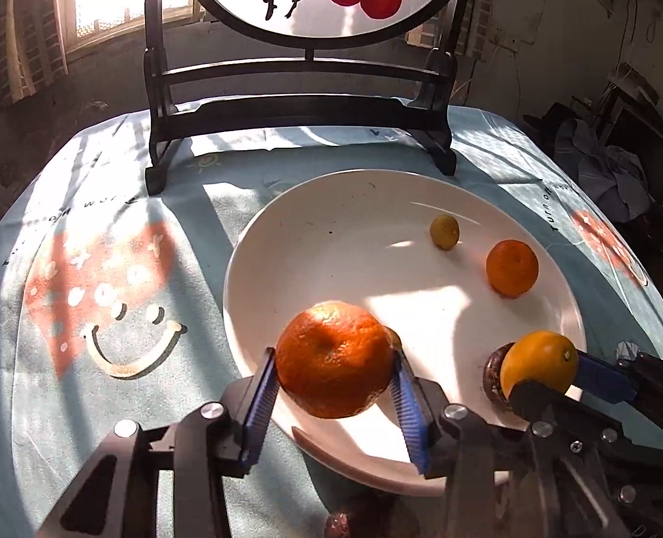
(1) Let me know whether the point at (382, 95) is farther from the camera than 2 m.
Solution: Nope
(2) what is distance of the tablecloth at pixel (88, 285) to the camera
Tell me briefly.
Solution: Looks like 0.178 m.
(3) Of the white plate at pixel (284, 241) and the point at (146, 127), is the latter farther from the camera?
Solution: Yep
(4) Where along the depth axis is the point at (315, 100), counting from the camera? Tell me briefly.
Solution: Somewhere near 0.316 m.
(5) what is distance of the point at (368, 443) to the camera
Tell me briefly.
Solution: It's roughly 0.134 m from the lens.
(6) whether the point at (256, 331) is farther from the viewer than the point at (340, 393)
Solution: Yep
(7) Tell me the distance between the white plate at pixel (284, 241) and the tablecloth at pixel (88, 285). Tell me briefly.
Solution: That's roughly 0.162 m.
